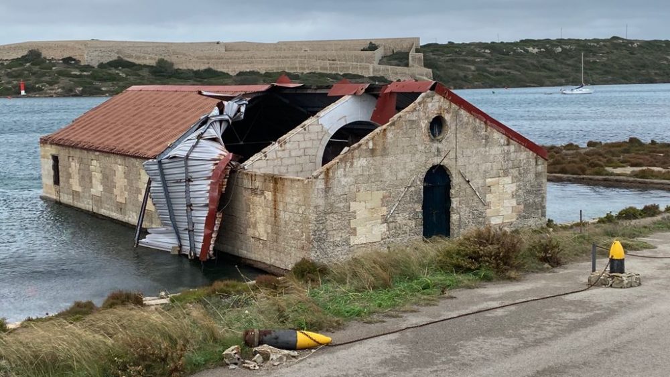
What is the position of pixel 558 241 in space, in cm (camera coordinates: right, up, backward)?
(403, -96, -1529)

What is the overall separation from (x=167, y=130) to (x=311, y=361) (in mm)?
15119

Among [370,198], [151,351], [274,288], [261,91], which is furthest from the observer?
[261,91]

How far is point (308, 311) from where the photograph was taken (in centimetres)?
1062

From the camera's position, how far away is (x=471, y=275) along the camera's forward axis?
12.9m

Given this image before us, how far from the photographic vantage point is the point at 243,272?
18.3m

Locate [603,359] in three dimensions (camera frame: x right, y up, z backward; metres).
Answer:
(2.86, -1.82, -9.02)

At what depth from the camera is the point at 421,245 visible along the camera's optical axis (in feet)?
50.1

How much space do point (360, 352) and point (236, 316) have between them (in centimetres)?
206

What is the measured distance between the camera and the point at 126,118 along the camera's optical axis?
88.3 feet

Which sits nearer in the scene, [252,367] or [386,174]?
[252,367]

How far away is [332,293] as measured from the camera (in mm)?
11805

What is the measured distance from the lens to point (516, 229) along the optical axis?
2008 cm

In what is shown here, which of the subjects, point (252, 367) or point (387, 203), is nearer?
point (252, 367)

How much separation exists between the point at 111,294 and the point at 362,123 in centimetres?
894

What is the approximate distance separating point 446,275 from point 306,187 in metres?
4.47

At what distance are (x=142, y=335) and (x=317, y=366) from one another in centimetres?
199

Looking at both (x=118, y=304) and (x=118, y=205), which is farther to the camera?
(x=118, y=205)

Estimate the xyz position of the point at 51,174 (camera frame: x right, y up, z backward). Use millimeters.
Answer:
(-9943, 493, -29688)

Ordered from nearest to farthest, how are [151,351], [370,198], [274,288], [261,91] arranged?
[151,351]
[274,288]
[370,198]
[261,91]

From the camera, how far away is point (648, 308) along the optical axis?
36.2ft

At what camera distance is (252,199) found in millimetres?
18203

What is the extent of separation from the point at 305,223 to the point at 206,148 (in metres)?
4.07
